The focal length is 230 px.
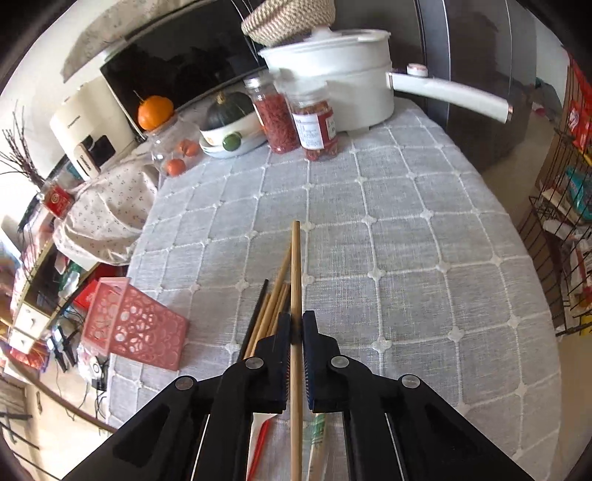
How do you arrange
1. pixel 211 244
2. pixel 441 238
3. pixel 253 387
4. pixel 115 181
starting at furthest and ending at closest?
pixel 115 181 → pixel 211 244 → pixel 441 238 → pixel 253 387

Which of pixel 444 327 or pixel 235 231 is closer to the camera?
pixel 444 327

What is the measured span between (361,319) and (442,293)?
0.273 ft

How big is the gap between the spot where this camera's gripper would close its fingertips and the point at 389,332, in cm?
9.8

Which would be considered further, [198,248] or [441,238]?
[198,248]

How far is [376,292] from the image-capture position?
20.4 centimetres

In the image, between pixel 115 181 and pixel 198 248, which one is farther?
pixel 115 181

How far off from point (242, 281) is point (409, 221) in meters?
0.200

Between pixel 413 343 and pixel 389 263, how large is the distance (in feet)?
0.270

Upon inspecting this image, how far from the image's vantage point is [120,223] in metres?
0.512

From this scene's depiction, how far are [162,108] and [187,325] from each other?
1.323 feet

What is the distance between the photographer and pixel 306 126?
0.274m

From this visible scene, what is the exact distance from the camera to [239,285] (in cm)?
24.9

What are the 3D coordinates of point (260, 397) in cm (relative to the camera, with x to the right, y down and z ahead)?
(-1.2, 4.4, 6.4)

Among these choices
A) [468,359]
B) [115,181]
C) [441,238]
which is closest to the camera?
[468,359]

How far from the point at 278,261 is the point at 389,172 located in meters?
0.190

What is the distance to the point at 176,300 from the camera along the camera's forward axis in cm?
26.4

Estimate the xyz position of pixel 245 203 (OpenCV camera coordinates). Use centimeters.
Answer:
(-7.5, -8.2, 31.6)

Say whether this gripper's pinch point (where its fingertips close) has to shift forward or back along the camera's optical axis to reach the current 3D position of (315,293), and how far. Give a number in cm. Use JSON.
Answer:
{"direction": "forward", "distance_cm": 9.2}

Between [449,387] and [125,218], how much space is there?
30.34 inches

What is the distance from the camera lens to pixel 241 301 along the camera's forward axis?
238mm

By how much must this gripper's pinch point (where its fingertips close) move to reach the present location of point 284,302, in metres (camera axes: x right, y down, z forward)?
(-0.014, 0.005, 0.093)

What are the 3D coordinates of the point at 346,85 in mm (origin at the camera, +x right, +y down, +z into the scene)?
(72, -256, 256)

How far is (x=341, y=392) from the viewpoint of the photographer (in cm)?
6.6

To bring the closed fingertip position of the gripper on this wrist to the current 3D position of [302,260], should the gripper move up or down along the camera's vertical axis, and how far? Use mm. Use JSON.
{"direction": "up", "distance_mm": 37}

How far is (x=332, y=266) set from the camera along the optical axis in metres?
0.232

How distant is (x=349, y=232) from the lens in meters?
0.246
